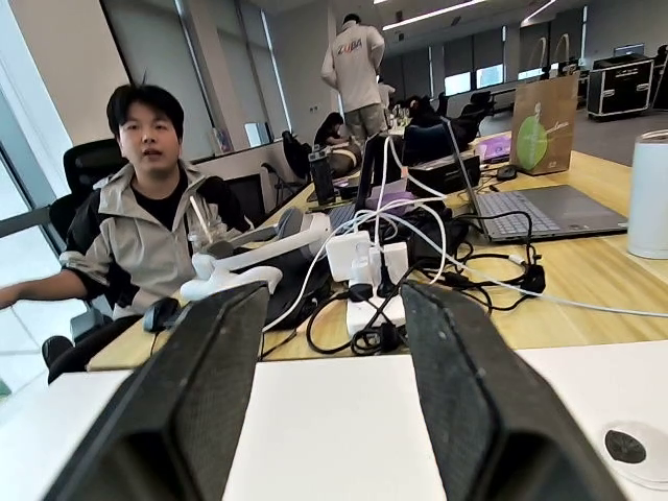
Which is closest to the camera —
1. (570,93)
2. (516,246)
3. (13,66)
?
(516,246)

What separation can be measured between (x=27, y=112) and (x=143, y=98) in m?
0.771

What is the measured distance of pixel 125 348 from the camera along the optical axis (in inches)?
22.33

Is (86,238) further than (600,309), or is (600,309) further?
(86,238)

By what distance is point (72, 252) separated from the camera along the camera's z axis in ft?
3.067

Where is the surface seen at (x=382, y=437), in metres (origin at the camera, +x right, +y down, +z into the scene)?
(0.045, 0.157, 0.295)

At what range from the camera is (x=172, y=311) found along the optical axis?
0.622 m

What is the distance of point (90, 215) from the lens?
0.933m

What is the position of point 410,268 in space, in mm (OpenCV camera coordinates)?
(122, -1, 502)

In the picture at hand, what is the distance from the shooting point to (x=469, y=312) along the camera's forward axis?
7.2 centimetres

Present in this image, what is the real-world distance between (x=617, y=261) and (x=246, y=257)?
1.989ft

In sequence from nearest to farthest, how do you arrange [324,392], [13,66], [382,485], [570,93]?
[382,485] → [324,392] → [570,93] → [13,66]

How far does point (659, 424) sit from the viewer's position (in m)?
0.250

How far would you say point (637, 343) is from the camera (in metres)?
0.329

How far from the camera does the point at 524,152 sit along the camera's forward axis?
3.399ft

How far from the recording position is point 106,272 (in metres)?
0.972

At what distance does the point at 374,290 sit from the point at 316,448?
0.255 m

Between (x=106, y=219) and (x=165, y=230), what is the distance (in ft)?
0.507

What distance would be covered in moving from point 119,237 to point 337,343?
841mm

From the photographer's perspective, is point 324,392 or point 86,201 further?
point 86,201

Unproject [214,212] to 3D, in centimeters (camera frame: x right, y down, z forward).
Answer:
(-40.2, -19.2, 106.6)

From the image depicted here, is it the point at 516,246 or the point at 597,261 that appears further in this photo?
the point at 516,246

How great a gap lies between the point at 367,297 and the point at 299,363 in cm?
14.7
